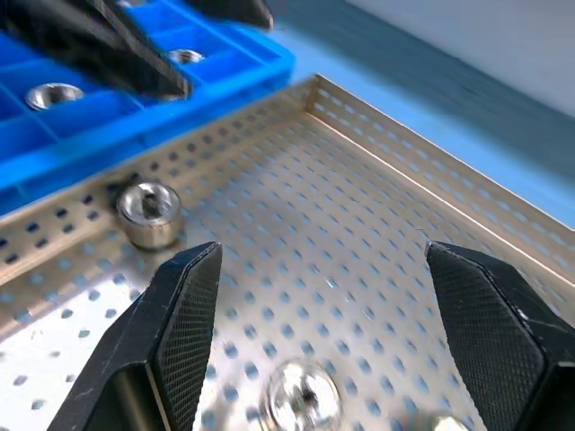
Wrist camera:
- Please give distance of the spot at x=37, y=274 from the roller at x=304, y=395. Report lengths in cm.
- 16.2 cm
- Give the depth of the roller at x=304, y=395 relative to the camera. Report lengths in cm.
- 18.6 cm
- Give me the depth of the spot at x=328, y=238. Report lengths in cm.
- 26.0 cm
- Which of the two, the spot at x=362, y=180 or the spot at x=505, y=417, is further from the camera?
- the spot at x=362, y=180
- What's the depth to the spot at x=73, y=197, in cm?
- 20.8 cm
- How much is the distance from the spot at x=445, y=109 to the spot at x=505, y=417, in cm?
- 41.1 cm
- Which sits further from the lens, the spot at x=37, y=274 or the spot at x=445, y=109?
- the spot at x=445, y=109
